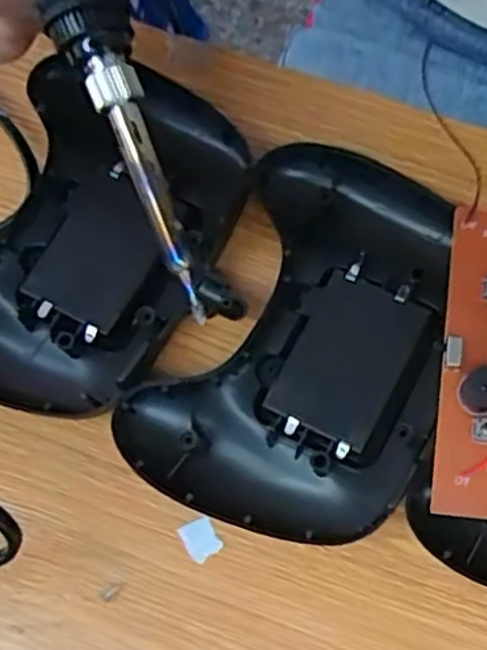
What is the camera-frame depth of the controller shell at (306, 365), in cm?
24.9
